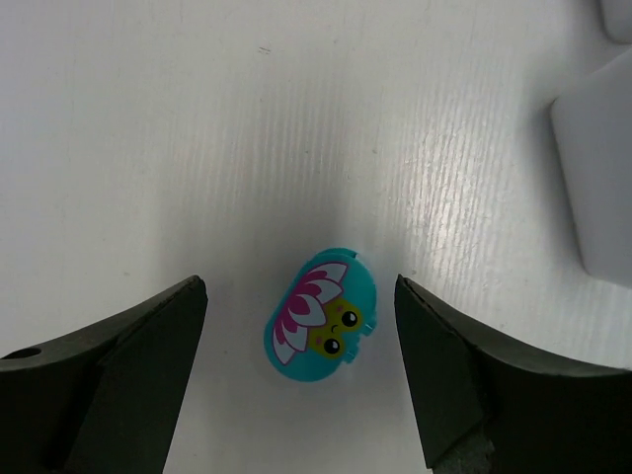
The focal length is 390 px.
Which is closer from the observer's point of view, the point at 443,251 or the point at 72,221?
the point at 443,251

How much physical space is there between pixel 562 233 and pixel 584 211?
0.017m

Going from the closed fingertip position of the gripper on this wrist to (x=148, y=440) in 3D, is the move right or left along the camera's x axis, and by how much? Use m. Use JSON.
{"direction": "left", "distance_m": 0.037}

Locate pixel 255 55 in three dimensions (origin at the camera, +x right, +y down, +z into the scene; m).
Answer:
(-0.032, -0.098, 0.202)

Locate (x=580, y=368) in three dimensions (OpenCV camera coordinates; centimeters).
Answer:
(4.6, 2.2, 6.7)

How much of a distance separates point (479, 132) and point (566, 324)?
0.104 m

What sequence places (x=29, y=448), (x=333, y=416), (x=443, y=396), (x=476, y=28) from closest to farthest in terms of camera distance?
(x=29, y=448), (x=443, y=396), (x=476, y=28), (x=333, y=416)

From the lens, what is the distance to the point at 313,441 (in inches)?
8.39

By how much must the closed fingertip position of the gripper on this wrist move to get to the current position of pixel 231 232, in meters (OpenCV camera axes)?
(-0.040, -0.022, 0.061)

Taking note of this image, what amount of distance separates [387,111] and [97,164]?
164 mm

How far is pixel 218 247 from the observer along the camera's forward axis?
0.212 m

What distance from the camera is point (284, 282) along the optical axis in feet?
0.684

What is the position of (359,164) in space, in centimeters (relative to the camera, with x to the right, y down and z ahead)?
(2.2, -4.0, 19.9)

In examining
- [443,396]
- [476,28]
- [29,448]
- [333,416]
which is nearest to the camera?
[29,448]

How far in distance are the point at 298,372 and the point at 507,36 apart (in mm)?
187

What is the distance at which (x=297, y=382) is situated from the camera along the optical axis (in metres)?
0.212

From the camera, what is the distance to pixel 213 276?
0.702 ft

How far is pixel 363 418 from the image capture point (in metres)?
0.208

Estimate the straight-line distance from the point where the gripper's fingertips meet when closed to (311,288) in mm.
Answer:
22

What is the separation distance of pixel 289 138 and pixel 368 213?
5.7 centimetres

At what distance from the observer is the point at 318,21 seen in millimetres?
196

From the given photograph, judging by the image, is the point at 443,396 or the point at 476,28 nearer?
the point at 443,396

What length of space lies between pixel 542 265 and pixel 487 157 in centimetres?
6.0

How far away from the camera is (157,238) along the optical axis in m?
0.217

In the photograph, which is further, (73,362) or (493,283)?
(493,283)

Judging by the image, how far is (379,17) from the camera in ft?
0.630

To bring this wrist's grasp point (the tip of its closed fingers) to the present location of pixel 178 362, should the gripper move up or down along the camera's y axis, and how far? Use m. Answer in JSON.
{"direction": "down", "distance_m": 0.021}
